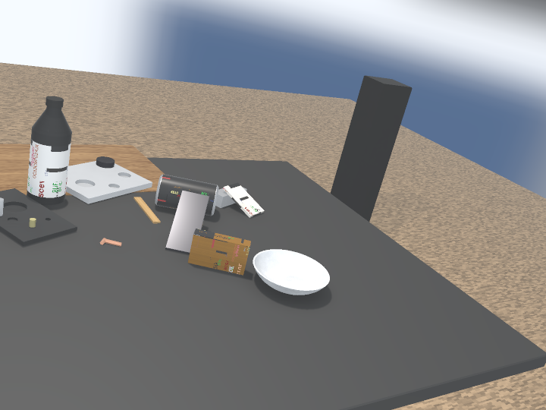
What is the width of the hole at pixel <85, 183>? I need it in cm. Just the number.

4

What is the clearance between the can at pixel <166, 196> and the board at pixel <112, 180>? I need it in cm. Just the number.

5

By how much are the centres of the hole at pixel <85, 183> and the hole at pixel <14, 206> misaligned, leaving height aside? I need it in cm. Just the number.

18

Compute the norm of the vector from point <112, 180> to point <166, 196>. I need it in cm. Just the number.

15

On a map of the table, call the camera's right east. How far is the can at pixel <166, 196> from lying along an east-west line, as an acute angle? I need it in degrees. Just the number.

2

